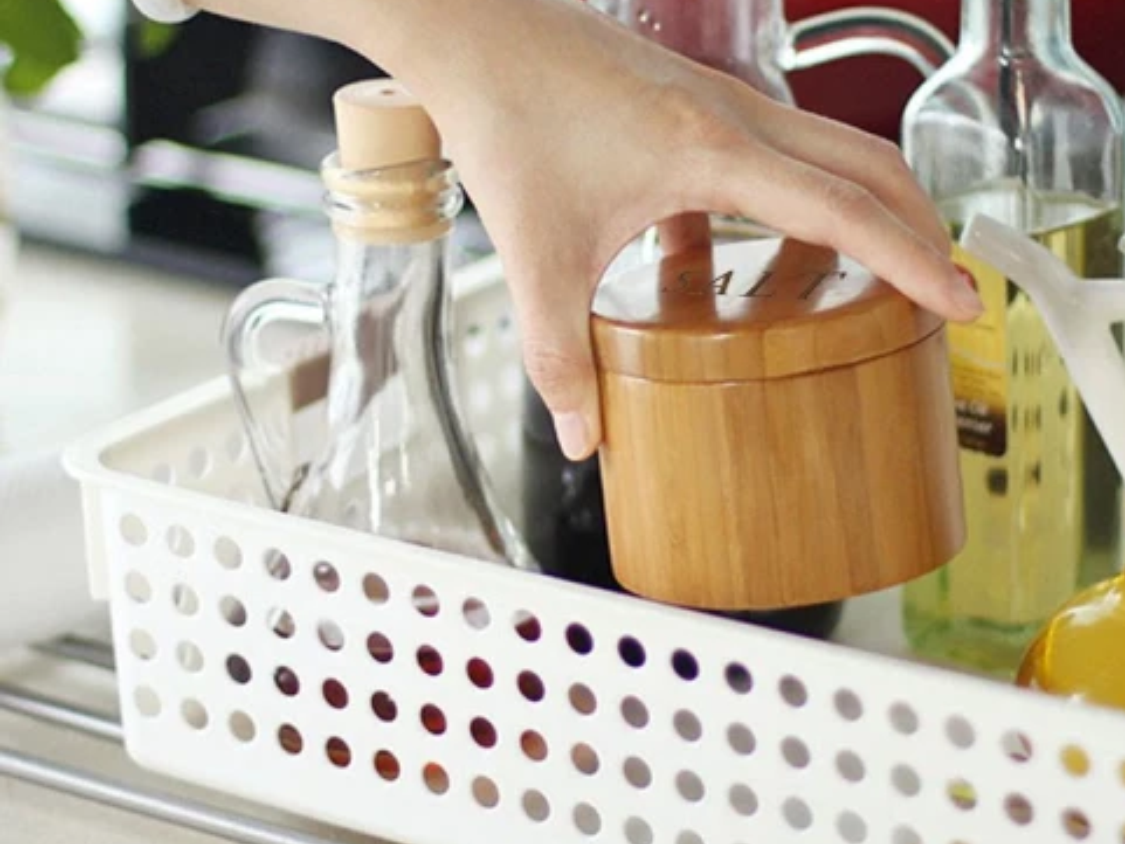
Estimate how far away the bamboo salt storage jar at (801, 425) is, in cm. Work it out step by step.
Edge pixels: (600, 425), (956, 425)
Physical size ≈ 9.2 cm
Size in pixels = 956 - 600 = 356 px
Focal length ≈ 5820 px
Distance = focal length · physical size / size in pixels = 5820 · 9.2 / 356 = 150.4 cm
